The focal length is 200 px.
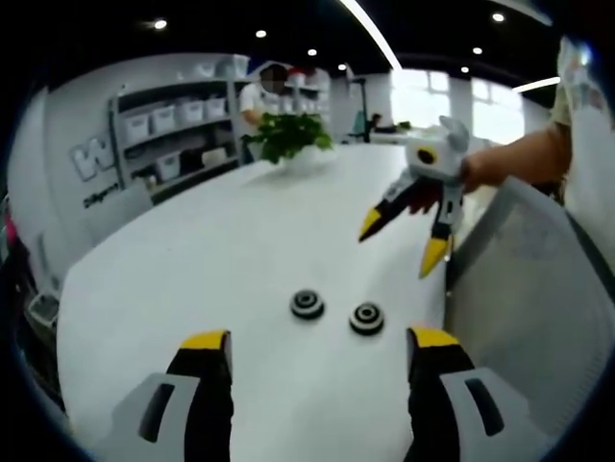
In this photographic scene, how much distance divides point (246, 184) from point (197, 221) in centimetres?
35.7

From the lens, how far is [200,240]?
0.464 meters

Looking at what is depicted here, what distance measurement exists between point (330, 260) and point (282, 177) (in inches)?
24.71

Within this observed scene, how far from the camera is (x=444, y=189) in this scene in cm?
22.1

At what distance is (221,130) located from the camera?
2411mm

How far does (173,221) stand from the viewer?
59.9 centimetres

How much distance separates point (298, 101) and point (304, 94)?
1.471ft

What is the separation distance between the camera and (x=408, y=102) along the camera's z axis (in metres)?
3.884

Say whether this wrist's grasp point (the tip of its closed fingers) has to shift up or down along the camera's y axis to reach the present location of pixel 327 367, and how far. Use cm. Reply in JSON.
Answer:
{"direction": "down", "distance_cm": 8.4}

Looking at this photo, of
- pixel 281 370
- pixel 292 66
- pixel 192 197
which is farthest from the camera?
pixel 292 66

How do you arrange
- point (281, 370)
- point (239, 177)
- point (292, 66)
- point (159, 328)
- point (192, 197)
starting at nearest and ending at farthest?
point (281, 370)
point (159, 328)
point (192, 197)
point (239, 177)
point (292, 66)

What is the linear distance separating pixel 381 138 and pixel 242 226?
10.470 ft

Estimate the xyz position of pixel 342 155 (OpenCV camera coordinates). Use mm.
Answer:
(180, -520, 1231)

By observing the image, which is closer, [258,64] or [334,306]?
[334,306]

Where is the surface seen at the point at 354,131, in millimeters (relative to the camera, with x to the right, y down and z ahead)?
(421, -1119, 1944)

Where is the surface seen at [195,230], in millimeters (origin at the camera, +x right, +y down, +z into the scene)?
(-342, -18, 517)

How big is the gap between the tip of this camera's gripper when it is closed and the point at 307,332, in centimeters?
13.5

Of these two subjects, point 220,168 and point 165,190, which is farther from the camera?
point 220,168

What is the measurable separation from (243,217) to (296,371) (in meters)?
0.452

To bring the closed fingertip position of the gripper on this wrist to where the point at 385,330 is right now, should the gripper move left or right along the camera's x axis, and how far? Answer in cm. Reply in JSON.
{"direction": "right", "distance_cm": 8.5}

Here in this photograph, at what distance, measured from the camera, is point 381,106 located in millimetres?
4263

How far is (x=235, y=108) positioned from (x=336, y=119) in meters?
3.455

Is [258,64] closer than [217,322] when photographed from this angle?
No

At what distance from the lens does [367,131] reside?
1945 mm

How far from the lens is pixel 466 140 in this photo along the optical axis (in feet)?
0.564

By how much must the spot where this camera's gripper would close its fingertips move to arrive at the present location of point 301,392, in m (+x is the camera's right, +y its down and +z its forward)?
(-0.017, 0.103, 0.052)

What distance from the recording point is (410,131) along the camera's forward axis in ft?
11.720
